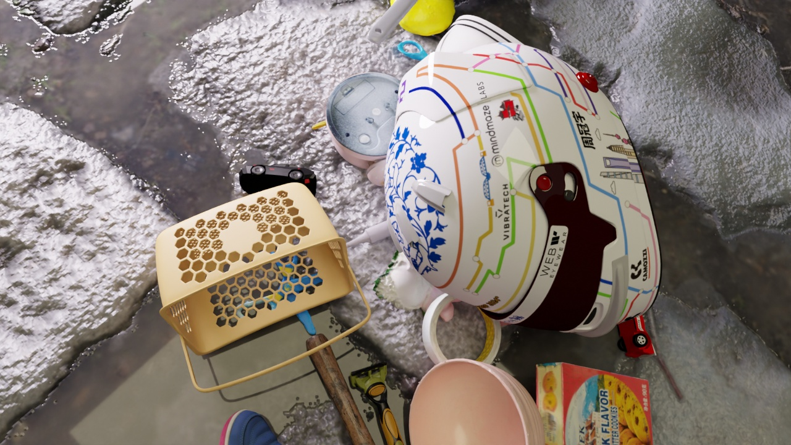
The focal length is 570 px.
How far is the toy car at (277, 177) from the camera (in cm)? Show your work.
Edges: (239, 178), (316, 180)
True size ~ 9.3 cm
Apparent size = sqrt((316 - 239)**2 + (180 - 178)**2) = 77 px
Distance = focal length * true size / apparent size = 570 * 9.3 / 77 = 68.8 cm
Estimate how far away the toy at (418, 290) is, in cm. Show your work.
Edges: (390, 262), (450, 320)
True size ~ 9.7 cm
Apparent size = sqrt((450 - 390)**2 + (320 - 262)**2) = 83 px
Distance = focal length * true size / apparent size = 570 * 9.7 / 83 = 66.6 cm
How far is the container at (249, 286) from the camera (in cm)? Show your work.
Edges: (162, 317), (346, 243)
True size ~ 20.2 cm
Apparent size = sqrt((346 - 162)**2 + (317 - 243)**2) = 198 px
Distance = focal length * true size / apparent size = 570 * 20.2 / 198 = 58.2 cm
